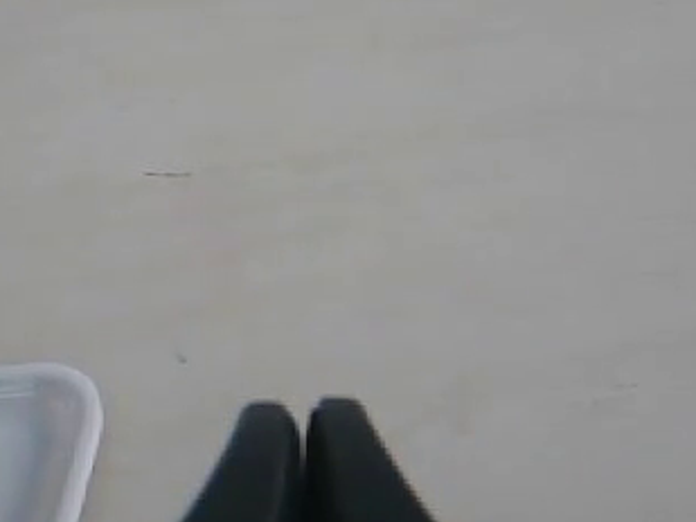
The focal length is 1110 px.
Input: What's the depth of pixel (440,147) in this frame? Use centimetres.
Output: 47.0 centimetres
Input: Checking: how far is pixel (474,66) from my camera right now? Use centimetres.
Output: 51.6 centimetres
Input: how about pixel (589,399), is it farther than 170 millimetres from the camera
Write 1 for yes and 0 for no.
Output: 1
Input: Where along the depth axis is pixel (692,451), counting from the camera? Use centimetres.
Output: 33.0 centimetres
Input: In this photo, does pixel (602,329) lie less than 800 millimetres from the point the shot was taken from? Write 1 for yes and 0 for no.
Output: 1
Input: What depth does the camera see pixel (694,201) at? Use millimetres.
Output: 414 millimetres
